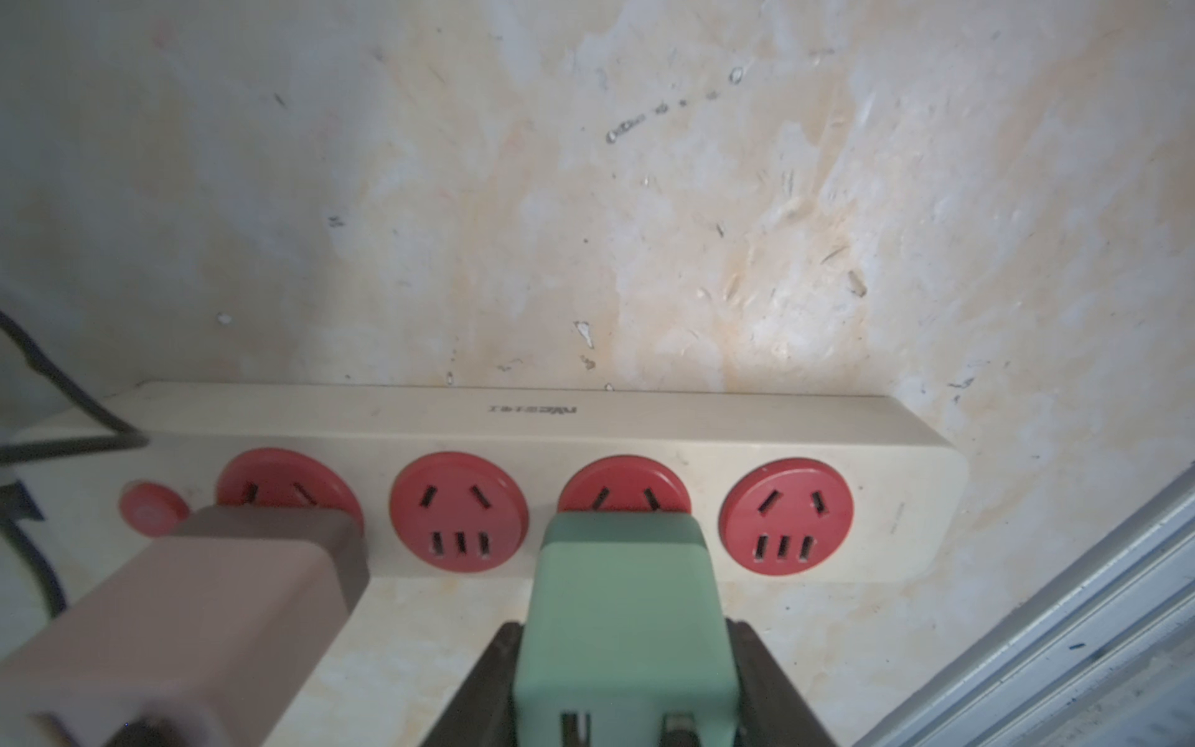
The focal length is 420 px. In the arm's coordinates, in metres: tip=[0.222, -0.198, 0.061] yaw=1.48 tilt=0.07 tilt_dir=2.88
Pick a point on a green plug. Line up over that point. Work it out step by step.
Green plug: at (624, 601)
Where the gripper would land: (610, 488)
Error right in the image ≈ 0.003 m
Error up in the image ≈ 0.016 m (as if seen from straight overhead; perspective puts the point's pixel below the landing spot)
Image right, in the arm's axes = (cos(yaw), sin(yaw)) = (cos(1.48), sin(1.48)) = (0.091, 0.996)
Image up, in the arm's axes = (-sin(yaw), cos(yaw)) = (-0.996, 0.091)
Move = error right × image right + error up × image up = 0.003 × (0.091, 0.996) + 0.016 × (-0.996, 0.091) = (-0.016, 0.004) m
Goal = tip + move = (0.222, -0.198) + (-0.016, 0.004) = (0.206, -0.194) m
Length of the move = √((-0.016)² + 0.004²) = 0.016 m
Lined up to begin with (within 0.02 m)? 0.016 < 0.02, so yes
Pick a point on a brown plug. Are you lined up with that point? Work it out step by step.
Brown plug: at (213, 595)
Where the gripper would land: (610, 488)
Error right in the image ≈ -0.083 m
Error up in the image ≈ 0.016 m (as if seen from straight overhead; perspective puts the point's pixel below the landing spot)
Image right, in the arm's axes = (cos(yaw), sin(yaw)) = (cos(1.48), sin(1.48)) = (0.091, 0.996)
Image up, in the arm's axes = (-sin(yaw), cos(yaw)) = (-0.996, 0.091)
Move = error right × image right + error up × image up = -0.083 × (0.091, 0.996) + 0.016 × (-0.996, 0.091) = (-0.023, -0.081) m
Goal = tip + move = (0.222, -0.198) + (-0.023, -0.081) = (0.199, -0.279) m
Length of the move = √((-0.023)² + (-0.081)²) = 0.084 m
Lined up (within 0.02 m)? 0.084 ≥ 0.02, so no
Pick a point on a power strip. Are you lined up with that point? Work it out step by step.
Power strip: at (646, 427)
Where the gripper would land: (610, 488)
Error right in the image ≈ 0.009 m
Error up in the image ≈ 0.034 m
Image right, in the arm's axes = (cos(yaw), sin(yaw)) = (cos(1.48), sin(1.48)) = (0.091, 0.996)
Image up, in the arm's axes = (-sin(yaw), cos(yaw)) = (-0.996, 0.091)
Move = error right × image right + error up × image up = 0.009 × (0.091, 0.996) + 0.034 × (-0.996, 0.091) = (-0.033, 0.012) m
Goal = tip + move = (0.222, -0.198) + (-0.033, 0.012) = (0.189, -0.186) m
Length of the move = √((-0.033)² + 0.012²) = 0.035 m
Lined up (within 0.02 m)? 0.035 ≥ 0.02, so no
